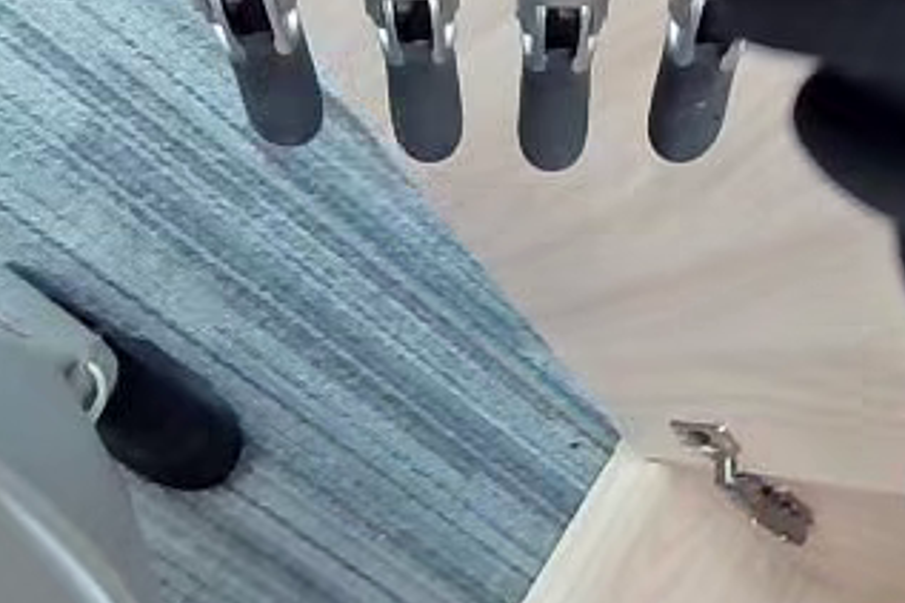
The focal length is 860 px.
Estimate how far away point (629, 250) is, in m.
0.43
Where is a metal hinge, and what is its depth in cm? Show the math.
Pixel: (777, 510)
Endpoints: (685, 420), (806, 537)
Size in the image = √((806 − 685)² + (537 − 420)²) = 168 px
True size ≈ 10.5 cm
Distance from the camera = focal length × true size / size in the image = 860 × 10.5 / 168 = 53.8 cm
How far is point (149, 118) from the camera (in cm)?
57.2
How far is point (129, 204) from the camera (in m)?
0.56
